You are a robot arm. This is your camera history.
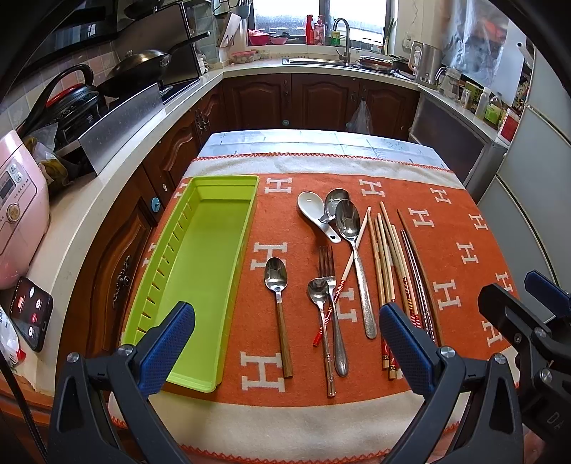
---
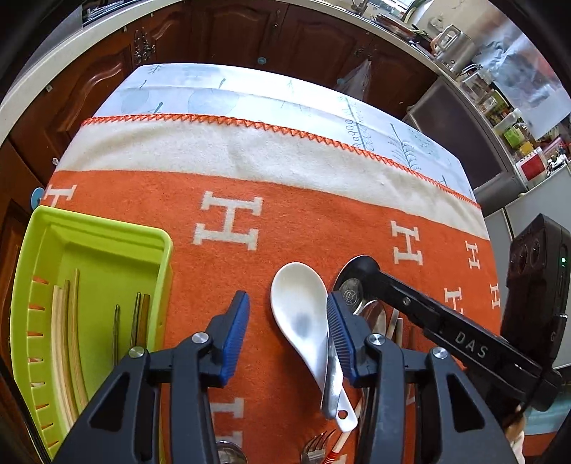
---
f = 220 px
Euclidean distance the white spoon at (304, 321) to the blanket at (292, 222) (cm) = 7.5
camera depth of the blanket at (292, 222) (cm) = 17.0
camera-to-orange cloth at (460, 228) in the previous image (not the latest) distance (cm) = 32.2
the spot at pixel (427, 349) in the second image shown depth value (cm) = 16.7
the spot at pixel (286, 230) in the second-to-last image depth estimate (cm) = 32.1
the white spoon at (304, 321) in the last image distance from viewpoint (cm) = 14.1
